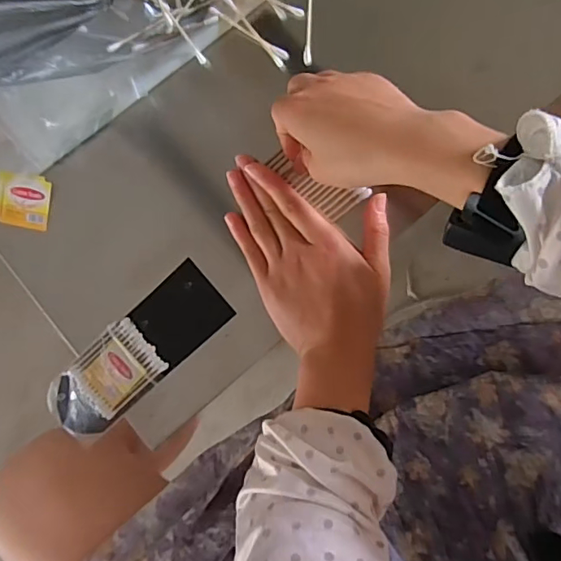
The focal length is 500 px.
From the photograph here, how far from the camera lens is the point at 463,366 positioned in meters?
0.41

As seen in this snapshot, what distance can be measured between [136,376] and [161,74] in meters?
0.25

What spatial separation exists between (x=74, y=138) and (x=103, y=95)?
0.153 feet

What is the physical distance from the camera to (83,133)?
416 millimetres

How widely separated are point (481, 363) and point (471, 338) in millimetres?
26

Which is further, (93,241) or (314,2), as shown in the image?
(93,241)

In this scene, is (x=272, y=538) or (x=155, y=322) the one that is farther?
(x=155, y=322)

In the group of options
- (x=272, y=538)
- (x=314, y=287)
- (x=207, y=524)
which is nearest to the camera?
(x=272, y=538)

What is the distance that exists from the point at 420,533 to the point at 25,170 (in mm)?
437

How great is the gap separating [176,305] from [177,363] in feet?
0.16

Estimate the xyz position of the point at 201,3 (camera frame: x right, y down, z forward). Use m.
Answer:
(-0.064, -0.222, 0.385)

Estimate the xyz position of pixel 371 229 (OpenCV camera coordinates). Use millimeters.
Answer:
(67, -38, 365)

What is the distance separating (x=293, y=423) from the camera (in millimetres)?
307

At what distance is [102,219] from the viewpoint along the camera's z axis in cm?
44.0

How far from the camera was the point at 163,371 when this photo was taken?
1.400 ft

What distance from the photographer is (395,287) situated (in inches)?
34.31

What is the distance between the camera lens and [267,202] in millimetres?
378

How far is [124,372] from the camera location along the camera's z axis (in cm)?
43.3

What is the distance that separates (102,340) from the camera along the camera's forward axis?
1.427 feet

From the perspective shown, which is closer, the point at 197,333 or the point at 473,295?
the point at 473,295

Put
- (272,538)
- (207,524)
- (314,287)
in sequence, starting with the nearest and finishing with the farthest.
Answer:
(272,538) < (314,287) < (207,524)

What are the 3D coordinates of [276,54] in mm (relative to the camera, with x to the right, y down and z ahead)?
(-3, -178, 380)

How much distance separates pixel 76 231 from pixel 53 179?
4.9cm
